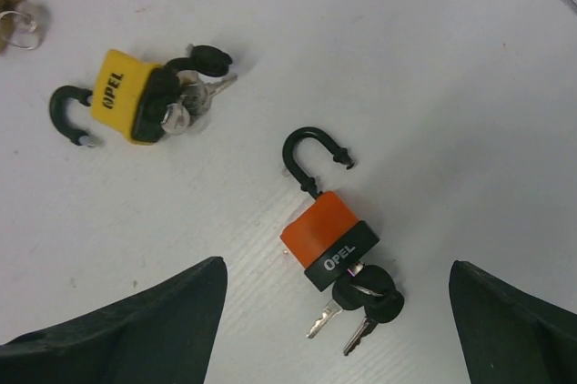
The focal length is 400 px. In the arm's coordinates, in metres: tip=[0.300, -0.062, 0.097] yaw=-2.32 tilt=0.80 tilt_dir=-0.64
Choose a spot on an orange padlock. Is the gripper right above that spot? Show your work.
Orange padlock: at (330, 240)
Spot straight below the gripper: (353, 240)
Error right in the picture ≈ -0.013 m
Error up in the picture ≈ 0.000 m
Picture right, in the arm's axes = (cos(yaw), sin(yaw)) = (cos(-2.32), sin(-2.32)) = (-0.681, -0.732)
Picture up, in the arm's axes = (-sin(yaw), cos(yaw)) = (0.732, -0.681)
Move = error right × picture right + error up × picture up = -0.013 × (-0.681, -0.732) + 0.000 × (0.732, -0.681) = (0.009, 0.010) m
New position = tip + move = (0.300, -0.062) + (0.009, 0.010) = (0.309, -0.052) m
Distance to move = √(0.009² + 0.010²) = 0.013 m
Lined up (within 0.02 m)? 0.013 < 0.02, so yes
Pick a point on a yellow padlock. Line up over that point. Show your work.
Yellow padlock: at (121, 91)
Spot straight below the gripper: (353, 240)
Error right in the picture ≈ -0.133 m
Error up in the picture ≈ 0.085 m
Picture right, in the arm's axes = (cos(yaw), sin(yaw)) = (cos(-2.32), sin(-2.32)) = (-0.681, -0.732)
Picture up, in the arm's axes = (-sin(yaw), cos(yaw)) = (0.732, -0.681)
Move = error right × picture right + error up × picture up = -0.133 × (-0.681, -0.732) + 0.085 × (0.732, -0.681) = (0.153, 0.039) m
New position = tip + move = (0.300, -0.062) + (0.153, 0.039) = (0.453, -0.023) m
Distance to move = √(0.153² + 0.039²) = 0.158 m
Lined up already (within 0.02 m)? 0.158 ≥ 0.02, so no
